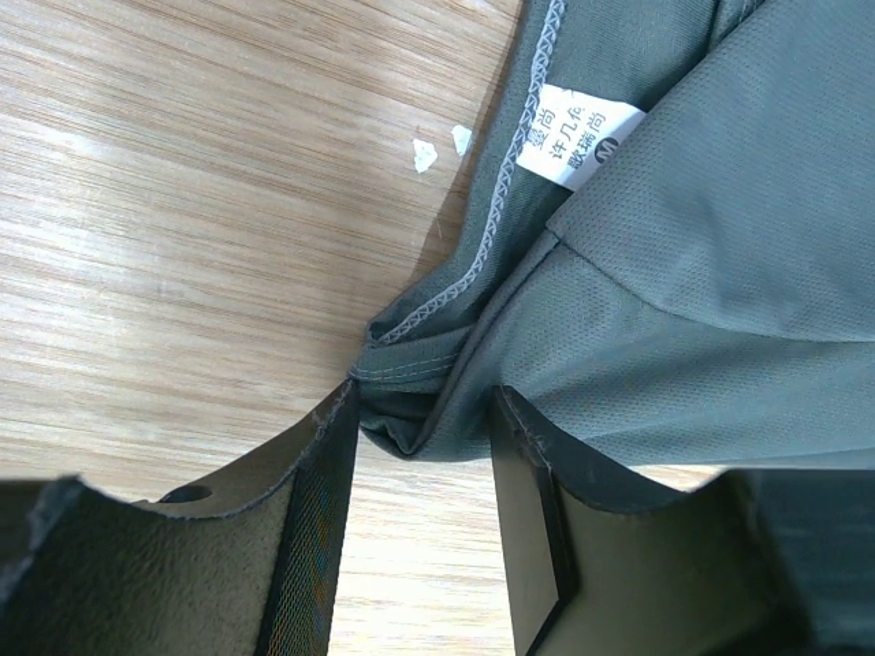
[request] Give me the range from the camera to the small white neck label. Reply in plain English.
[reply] About 0.133 meters from the camera.
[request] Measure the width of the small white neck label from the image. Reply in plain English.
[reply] About 0.022 meters across.
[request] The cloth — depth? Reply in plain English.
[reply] It's about 0.152 meters away.
